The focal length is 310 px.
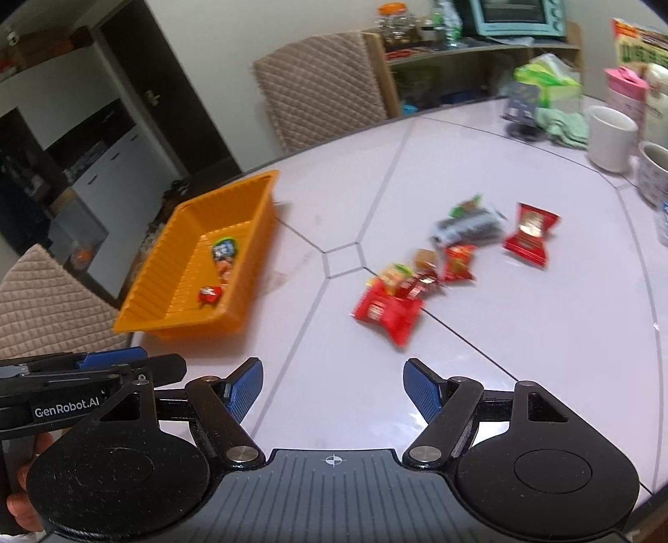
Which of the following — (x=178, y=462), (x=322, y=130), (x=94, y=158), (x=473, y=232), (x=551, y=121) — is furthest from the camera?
(x=94, y=158)

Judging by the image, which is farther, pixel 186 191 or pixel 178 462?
pixel 186 191

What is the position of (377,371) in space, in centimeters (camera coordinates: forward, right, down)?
(28.0, 4.0, 7.6)

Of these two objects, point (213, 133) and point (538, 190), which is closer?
point (538, 190)

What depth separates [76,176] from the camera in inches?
66.96

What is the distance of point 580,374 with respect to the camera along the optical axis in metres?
0.203

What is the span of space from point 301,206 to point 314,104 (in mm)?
804

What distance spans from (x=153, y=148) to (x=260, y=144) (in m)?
1.951

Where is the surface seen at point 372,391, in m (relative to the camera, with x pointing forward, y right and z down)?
(0.269, 0.035, 0.092)

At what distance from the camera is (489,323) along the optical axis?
26.7cm

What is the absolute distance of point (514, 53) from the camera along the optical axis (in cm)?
79.2

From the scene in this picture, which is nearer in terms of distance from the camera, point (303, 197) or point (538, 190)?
point (538, 190)

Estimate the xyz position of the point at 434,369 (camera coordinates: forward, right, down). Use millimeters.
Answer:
(261, 89, 72)

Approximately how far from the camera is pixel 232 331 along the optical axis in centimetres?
36.0

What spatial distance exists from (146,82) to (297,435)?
3359 mm

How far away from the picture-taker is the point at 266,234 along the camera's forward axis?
43.4 centimetres

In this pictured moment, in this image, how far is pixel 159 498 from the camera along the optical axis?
39mm

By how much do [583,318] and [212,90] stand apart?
5.027ft

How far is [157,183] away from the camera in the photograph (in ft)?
8.349

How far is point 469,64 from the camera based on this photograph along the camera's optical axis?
1.087 metres

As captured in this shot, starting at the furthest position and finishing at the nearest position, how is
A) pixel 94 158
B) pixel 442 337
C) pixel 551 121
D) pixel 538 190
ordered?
pixel 94 158 → pixel 551 121 → pixel 538 190 → pixel 442 337

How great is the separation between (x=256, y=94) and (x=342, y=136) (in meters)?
0.877

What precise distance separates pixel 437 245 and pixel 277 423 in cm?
26.0
